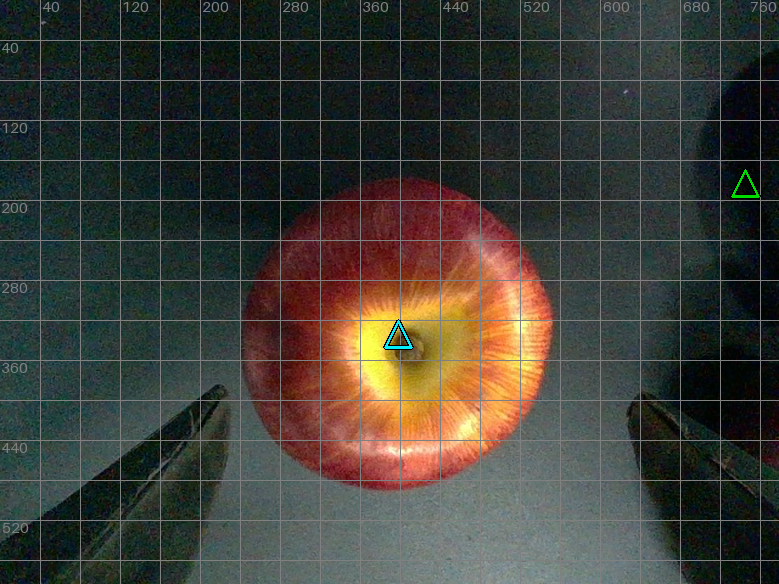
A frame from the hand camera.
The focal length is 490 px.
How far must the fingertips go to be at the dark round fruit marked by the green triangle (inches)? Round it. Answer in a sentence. It measures 6 in.
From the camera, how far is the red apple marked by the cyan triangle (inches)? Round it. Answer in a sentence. The camera is 4 in from the red apple marked by the cyan triangle.
